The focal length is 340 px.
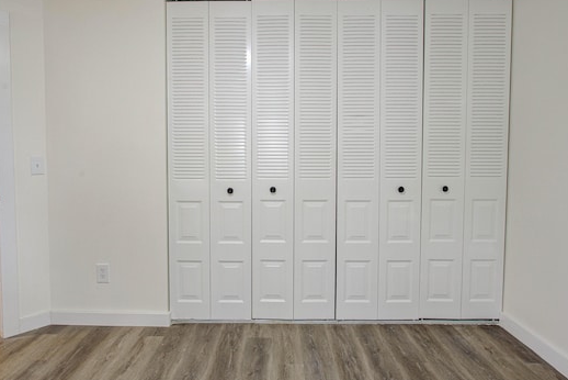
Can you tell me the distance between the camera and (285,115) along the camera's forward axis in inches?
105

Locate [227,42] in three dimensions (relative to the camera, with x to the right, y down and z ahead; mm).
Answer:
(-450, -1172, 2625)

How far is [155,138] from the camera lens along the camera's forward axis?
2662 millimetres

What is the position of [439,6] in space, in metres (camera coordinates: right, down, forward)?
(1.21, -1.44, 2.61)

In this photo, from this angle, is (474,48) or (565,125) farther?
(474,48)

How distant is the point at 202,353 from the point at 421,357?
1507mm

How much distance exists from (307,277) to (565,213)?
5.90 ft

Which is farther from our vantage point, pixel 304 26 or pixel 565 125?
pixel 304 26

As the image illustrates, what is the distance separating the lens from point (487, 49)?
2641 mm

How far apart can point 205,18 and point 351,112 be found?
1377 mm

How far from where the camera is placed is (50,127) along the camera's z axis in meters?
2.65

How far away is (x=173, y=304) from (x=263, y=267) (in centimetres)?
79

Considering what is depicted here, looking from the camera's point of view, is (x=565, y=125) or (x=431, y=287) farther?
(x=431, y=287)

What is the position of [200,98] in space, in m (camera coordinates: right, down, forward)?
(-0.67, -0.73, 2.66)

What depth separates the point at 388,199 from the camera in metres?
2.74

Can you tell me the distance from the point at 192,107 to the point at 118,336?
1.85 metres

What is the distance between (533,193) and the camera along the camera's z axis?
2.48m

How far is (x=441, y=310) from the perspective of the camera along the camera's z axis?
282 centimetres

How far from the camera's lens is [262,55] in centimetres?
264

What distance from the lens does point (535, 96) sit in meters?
2.43

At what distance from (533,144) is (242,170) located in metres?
2.15
